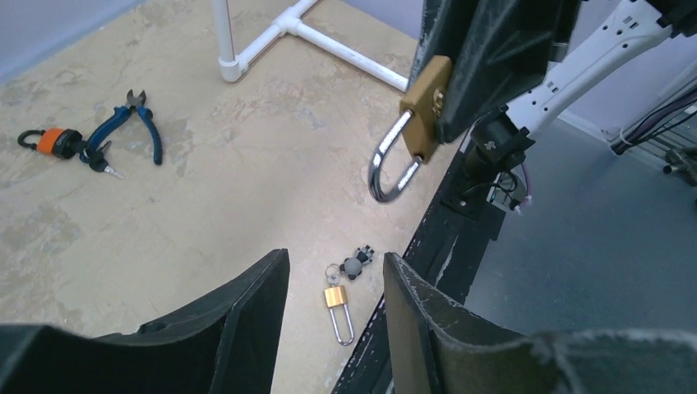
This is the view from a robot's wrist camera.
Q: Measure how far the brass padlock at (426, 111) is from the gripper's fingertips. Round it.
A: roughly 3 inches
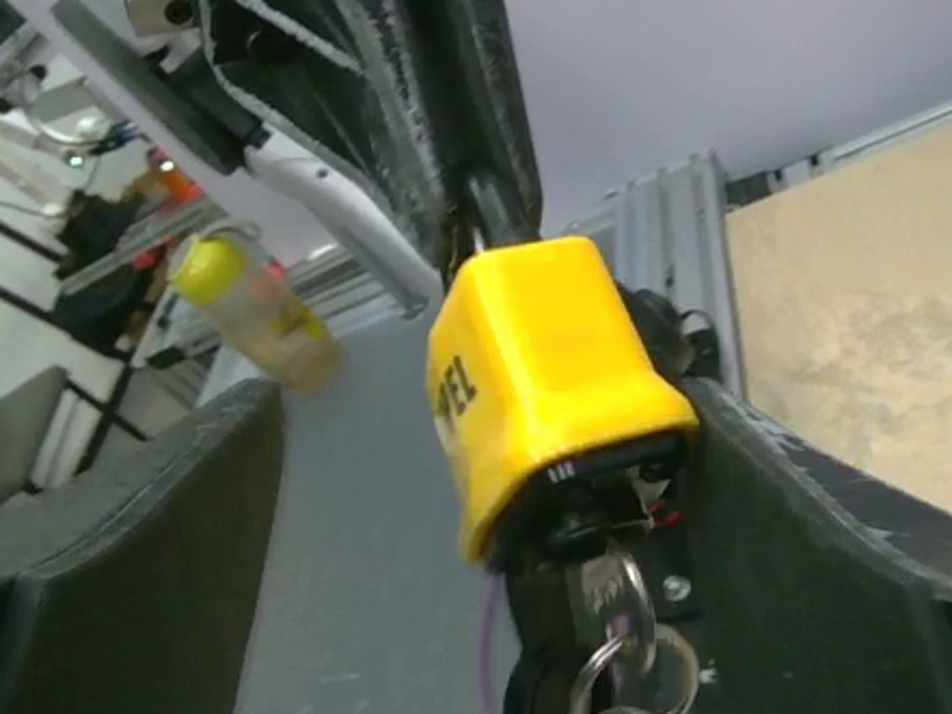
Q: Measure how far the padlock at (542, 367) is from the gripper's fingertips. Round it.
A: roughly 1 inch
